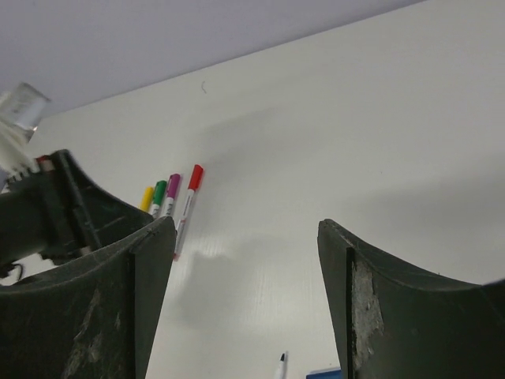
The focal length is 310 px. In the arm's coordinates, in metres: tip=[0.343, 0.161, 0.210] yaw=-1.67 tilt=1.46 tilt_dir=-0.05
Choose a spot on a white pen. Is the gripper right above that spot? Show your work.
White pen: at (282, 362)
Going straight down, the gripper lands at: (335, 305)
Gap right in the picture: about -0.055 m
Gap up in the picture: about -0.049 m
Picture right, in the arm's axes = (cos(yaw), sin(yaw)) = (cos(-1.67), sin(-1.67)) = (-0.099, -0.995)
Picture up, in the arm's axes = (-sin(yaw), cos(yaw)) = (0.995, -0.099)
Move = gap right * picture right + gap up * picture up = -0.055 * (-0.099, -0.995) + (-0.049) * (0.995, -0.099) = (-0.043, 0.060) m
Target = tip + move = (0.343, 0.161) + (-0.043, 0.060) = (0.300, 0.221) m
Length of the move = sqrt((-0.043)^2 + 0.060^2) = 0.074 m
Lined up (within 0.02 m)? 0.074 >= 0.02, so no
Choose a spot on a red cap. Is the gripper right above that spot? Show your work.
Red cap: at (197, 174)
Going straight down, the gripper lands at: (335, 305)
Gap right in the picture: about -0.174 m
Gap up in the picture: about 0.194 m
Picture right, in the arm's axes = (cos(yaw), sin(yaw)) = (cos(-1.67), sin(-1.67)) = (-0.099, -0.995)
Picture up, in the arm's axes = (-sin(yaw), cos(yaw)) = (0.995, -0.099)
Move = gap right * picture right + gap up * picture up = -0.174 * (-0.099, -0.995) + 0.194 * (0.995, -0.099) = (0.210, 0.154) m
Target = tip + move = (0.343, 0.161) + (0.210, 0.154) = (0.553, 0.315) m
Length of the move = sqrt(0.210^2 + 0.154^2) = 0.260 m
Lined up (within 0.02 m)? 0.260 >= 0.02, so no
